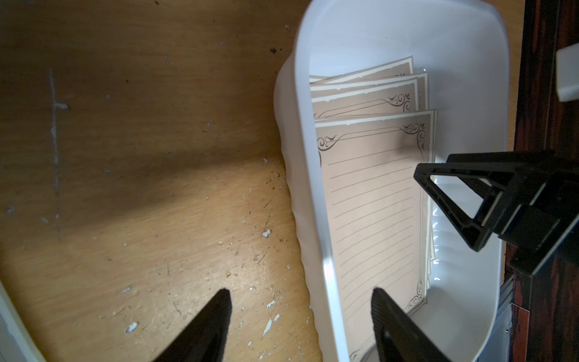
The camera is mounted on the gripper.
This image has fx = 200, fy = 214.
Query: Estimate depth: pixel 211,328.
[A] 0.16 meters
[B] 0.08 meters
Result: [B] 0.08 meters
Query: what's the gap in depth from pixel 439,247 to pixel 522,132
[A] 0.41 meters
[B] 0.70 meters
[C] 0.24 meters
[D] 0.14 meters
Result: [D] 0.14 meters
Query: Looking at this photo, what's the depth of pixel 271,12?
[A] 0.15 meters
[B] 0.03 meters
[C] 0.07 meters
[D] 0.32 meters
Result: [A] 0.15 meters
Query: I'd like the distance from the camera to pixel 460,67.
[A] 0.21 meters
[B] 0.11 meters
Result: [A] 0.21 meters
